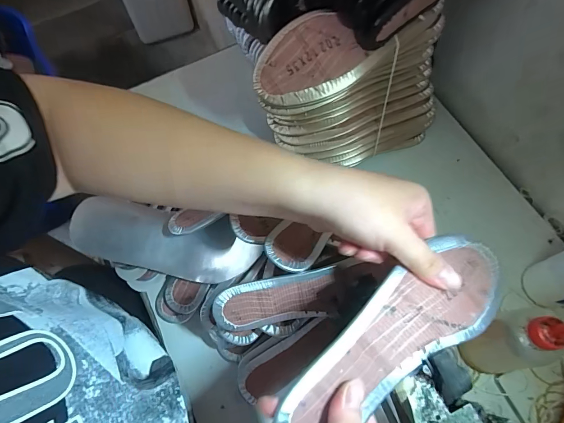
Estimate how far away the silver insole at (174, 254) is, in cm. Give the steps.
Edge pixels: (69, 224), (261, 254)
True size ≈ 24.0 cm
Size in pixels = √((261 − 69)² + (254 − 224)²) = 194 px
Focal length ≈ 340 px
Depth = focal length × true size ÷ size in pixels = 340 × 24.0 ÷ 194 = 42.1 cm
